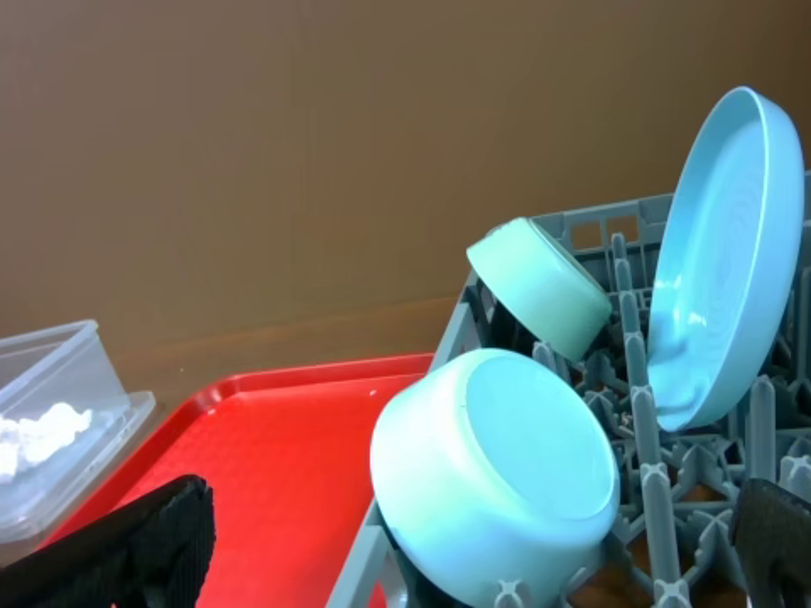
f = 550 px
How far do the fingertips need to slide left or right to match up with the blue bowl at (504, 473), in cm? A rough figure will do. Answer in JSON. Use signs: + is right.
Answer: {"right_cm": 1}
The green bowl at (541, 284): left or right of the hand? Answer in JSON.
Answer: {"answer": "right"}
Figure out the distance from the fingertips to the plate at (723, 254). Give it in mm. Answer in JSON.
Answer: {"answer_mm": 291}
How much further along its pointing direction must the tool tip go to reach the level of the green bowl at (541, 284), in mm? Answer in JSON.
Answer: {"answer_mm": 261}
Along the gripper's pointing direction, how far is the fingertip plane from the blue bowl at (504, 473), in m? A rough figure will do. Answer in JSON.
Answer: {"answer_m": 0.09}
